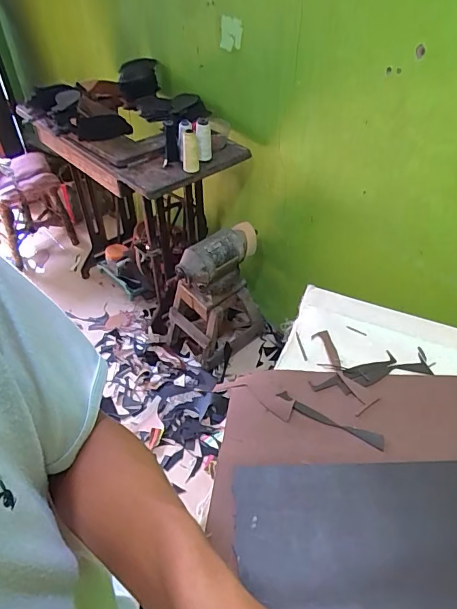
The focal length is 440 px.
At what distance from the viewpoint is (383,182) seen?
113.4cm

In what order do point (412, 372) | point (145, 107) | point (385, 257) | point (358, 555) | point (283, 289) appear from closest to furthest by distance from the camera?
point (358, 555), point (412, 372), point (385, 257), point (145, 107), point (283, 289)

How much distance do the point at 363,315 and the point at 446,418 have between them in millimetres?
229

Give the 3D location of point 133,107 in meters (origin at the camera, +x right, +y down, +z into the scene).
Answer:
(-0.337, -0.699, 1.549)

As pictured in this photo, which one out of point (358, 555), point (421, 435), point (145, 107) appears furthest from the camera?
point (145, 107)

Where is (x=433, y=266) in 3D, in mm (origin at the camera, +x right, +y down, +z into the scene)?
(550, -103, 1170)

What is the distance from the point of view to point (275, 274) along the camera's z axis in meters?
1.682

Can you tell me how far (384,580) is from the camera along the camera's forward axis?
50.5cm

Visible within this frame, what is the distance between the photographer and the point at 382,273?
4.291ft

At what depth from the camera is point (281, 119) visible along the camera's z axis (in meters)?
1.297

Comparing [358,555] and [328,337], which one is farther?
[328,337]

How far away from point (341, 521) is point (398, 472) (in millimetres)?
110

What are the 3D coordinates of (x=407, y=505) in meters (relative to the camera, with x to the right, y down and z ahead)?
(0.228, 0.256, 0.556)

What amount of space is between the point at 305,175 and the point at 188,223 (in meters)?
0.533

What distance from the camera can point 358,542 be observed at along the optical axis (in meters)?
0.533

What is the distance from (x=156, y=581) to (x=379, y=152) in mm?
1069

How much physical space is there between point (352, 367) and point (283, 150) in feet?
2.807

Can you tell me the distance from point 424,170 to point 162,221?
2.910ft

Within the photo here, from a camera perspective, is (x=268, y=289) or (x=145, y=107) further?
(x=268, y=289)

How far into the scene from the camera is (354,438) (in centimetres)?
63.6

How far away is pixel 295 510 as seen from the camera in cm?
56.2

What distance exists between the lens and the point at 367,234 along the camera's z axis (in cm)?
127.9

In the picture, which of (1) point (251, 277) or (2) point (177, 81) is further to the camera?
(1) point (251, 277)
